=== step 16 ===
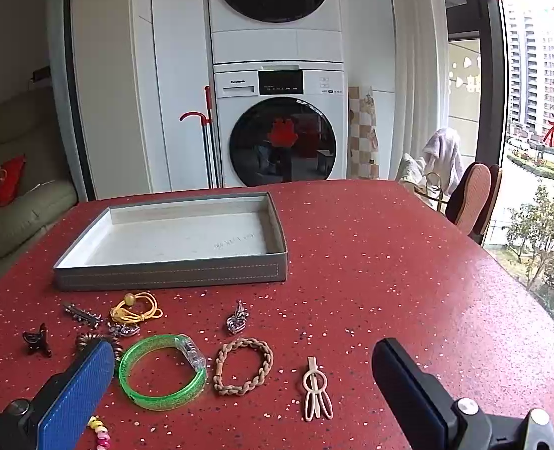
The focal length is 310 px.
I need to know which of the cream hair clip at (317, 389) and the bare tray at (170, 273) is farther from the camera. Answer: bare tray
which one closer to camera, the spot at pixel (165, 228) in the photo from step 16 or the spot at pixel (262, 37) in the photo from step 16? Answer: spot at pixel (165, 228) in the photo from step 16
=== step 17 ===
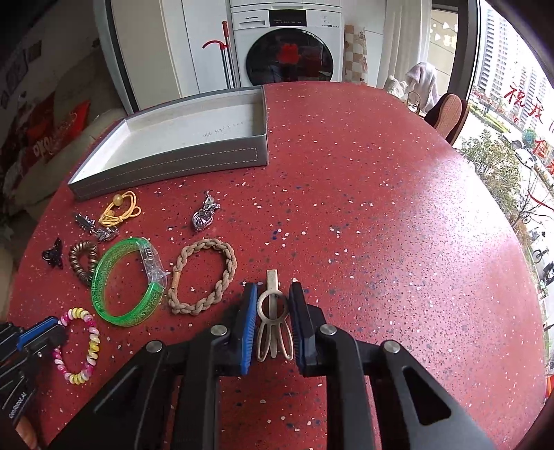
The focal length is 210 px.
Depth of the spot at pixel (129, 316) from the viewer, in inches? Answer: 4.5
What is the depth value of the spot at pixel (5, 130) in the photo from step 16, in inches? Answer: 46.0
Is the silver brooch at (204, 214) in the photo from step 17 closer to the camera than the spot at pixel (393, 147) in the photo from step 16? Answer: Yes.
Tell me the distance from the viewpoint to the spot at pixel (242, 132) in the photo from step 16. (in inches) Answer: 53.5
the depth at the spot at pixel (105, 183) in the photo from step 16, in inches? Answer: 43.9
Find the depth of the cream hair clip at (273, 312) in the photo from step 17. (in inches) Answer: 4.6
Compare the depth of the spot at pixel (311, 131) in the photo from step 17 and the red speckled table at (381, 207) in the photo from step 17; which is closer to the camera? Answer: red speckled table at (381, 207) in the photo from step 17
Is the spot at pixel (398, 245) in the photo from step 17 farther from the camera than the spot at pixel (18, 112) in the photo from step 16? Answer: No.
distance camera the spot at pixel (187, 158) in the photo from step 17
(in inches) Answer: 7.8
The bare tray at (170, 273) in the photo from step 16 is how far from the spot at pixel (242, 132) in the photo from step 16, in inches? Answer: 44.9
